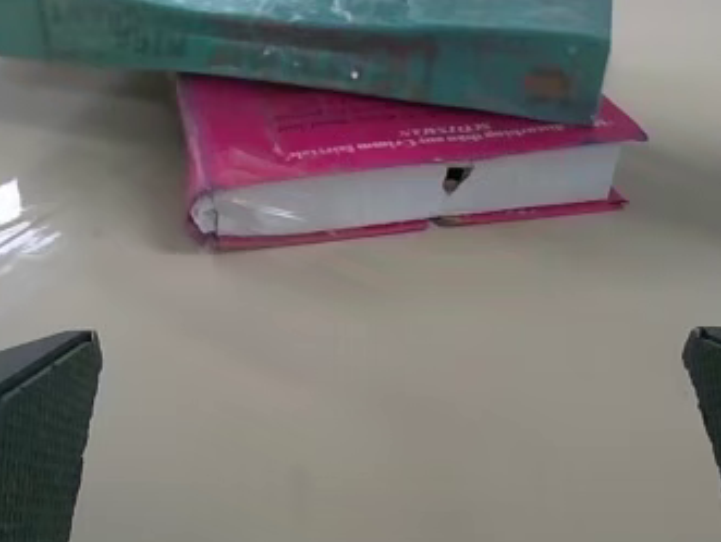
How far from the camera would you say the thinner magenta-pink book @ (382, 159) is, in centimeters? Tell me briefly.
27.3 centimeters, roughly.
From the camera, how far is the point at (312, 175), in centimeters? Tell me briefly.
Estimated at 26.5 centimeters.
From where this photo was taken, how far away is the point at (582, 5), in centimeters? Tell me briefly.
Estimated at 29.9 centimeters.
